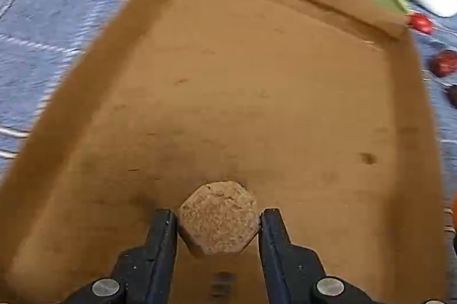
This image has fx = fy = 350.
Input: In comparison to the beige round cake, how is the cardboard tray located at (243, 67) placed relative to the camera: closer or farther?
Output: farther
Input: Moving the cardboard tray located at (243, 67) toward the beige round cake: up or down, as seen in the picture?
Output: down
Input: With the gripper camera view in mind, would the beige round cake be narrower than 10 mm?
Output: no
